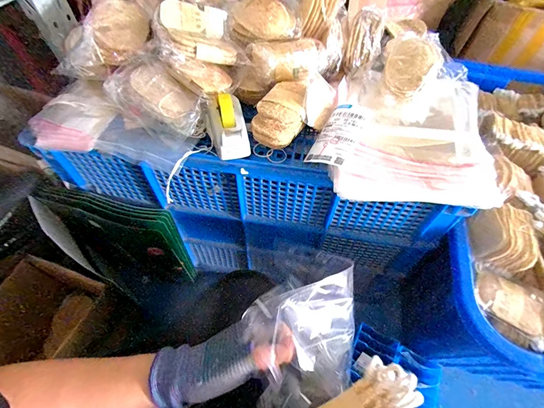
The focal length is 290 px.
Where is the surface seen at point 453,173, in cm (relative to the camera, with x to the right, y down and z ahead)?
(26.5, -4.5, 42.1)

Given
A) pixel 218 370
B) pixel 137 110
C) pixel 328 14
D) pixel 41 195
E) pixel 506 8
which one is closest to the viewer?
pixel 218 370

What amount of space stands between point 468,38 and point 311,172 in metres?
1.103

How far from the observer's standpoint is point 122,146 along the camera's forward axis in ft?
1.499

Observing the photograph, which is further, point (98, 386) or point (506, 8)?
point (506, 8)

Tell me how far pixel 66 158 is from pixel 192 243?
1.058 feet

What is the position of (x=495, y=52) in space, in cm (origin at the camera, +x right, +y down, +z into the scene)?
(82.8, -56.3, 107.1)

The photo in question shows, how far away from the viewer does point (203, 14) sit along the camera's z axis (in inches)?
20.33

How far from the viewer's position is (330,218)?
53.5 cm

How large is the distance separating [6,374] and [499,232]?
69.0 cm

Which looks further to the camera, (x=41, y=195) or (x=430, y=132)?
(x=41, y=195)

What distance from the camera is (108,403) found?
0.912 feet

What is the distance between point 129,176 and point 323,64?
406 millimetres

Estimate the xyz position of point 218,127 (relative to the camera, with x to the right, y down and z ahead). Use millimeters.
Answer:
(-86, -122, 462)

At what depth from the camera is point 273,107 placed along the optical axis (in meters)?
0.447

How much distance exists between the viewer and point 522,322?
0.454m

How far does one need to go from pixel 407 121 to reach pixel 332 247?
0.290 m

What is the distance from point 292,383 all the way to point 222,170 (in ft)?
1.025

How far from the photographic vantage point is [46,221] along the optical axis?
61.3 centimetres

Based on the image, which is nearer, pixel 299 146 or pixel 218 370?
pixel 218 370

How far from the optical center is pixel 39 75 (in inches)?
31.31

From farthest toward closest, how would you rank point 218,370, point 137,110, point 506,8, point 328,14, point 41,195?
point 506,8, point 41,195, point 328,14, point 137,110, point 218,370

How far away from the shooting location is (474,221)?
0.526 metres
